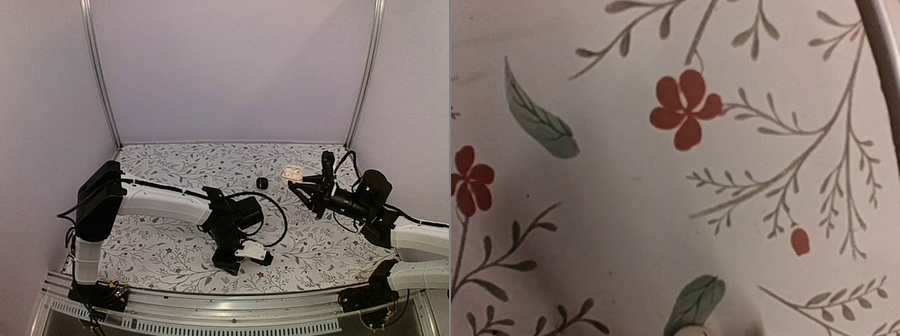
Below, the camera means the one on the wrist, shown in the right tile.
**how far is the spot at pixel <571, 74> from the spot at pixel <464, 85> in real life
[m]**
0.032 meters

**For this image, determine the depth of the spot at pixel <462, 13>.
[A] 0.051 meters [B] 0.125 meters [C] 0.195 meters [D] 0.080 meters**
[D] 0.080 meters

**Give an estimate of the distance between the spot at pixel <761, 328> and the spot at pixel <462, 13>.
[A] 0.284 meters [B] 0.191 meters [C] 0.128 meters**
[C] 0.128 meters

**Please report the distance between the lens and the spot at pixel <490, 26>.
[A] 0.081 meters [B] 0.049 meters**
[A] 0.081 meters

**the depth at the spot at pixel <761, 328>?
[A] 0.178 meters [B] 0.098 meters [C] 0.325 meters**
[B] 0.098 meters

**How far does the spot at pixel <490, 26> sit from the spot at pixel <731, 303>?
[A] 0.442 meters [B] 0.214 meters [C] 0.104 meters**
[C] 0.104 meters

